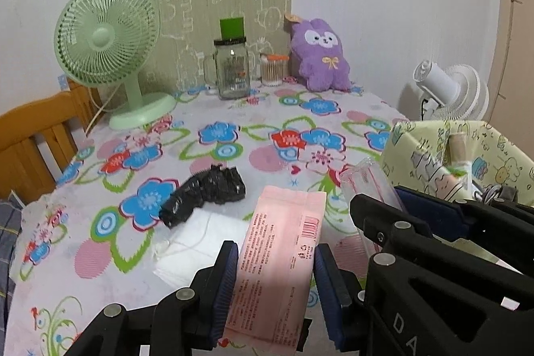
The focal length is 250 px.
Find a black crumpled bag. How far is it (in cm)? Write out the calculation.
Position in the image: (207, 195)
Opposite edges: (160, 209), (241, 176)
Span in pixels = √((241 - 160)² + (209 - 176)²) = 87 px
Physical span ≈ 9.8 cm
Distance = focal length × physical span / span in pixels = 250 × 9.8 / 87 = 28.2 cm
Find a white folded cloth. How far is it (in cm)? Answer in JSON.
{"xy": [195, 245], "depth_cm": 20.7}
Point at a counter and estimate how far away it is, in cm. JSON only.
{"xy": [231, 140], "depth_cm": 39.0}
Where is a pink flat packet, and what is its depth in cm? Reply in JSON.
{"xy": [279, 265], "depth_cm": 11.6}
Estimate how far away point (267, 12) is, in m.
0.541
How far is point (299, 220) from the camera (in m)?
0.130
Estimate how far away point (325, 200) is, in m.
0.140
